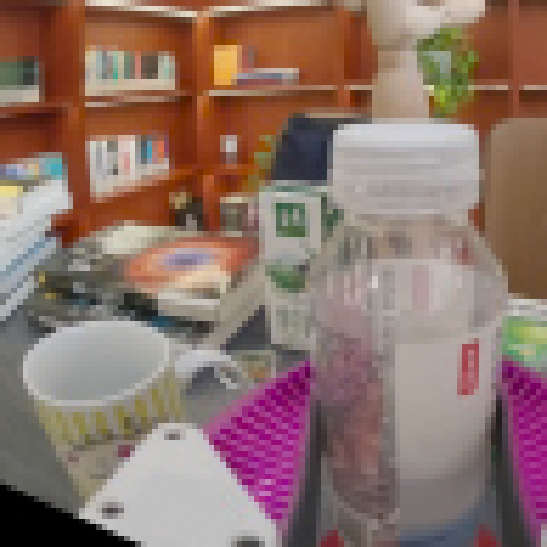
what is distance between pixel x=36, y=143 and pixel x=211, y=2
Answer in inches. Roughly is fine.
About 49 in apart.
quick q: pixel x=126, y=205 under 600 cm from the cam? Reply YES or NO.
YES
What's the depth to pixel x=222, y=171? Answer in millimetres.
I'd estimate 2676 mm.
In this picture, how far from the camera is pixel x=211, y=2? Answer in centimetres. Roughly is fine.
Looks like 237 cm.
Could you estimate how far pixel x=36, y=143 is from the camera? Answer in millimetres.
Estimated at 1890 mm.
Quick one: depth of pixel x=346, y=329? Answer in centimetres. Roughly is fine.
Approximately 11 cm.
